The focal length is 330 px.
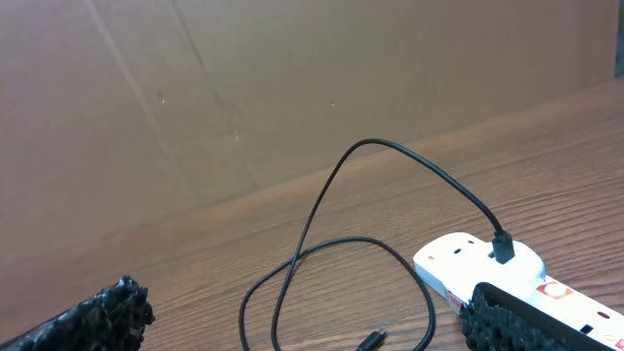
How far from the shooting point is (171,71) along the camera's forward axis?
57.5cm

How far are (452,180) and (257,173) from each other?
0.458 meters

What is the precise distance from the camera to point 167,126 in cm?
61.5

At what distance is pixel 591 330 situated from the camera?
0.688ft

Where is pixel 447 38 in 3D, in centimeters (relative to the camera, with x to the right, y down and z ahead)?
(22.5, -22.7, 54.2)

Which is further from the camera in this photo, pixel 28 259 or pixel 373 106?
pixel 28 259

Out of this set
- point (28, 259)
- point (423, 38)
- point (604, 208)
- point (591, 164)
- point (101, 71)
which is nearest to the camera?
point (604, 208)

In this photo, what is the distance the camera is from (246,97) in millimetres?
590

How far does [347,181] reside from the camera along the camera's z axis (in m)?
0.562

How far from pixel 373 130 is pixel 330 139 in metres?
0.082

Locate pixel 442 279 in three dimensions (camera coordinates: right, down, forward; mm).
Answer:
(106, 84, 265)

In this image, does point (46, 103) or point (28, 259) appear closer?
point (46, 103)

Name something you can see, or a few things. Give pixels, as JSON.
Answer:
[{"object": "cable", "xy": [362, 239]}]

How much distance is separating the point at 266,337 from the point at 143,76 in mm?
492

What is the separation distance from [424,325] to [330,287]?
10.8 centimetres

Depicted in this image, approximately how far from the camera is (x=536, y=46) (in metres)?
0.544

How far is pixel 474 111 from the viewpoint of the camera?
0.590 m

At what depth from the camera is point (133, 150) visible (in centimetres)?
63.7
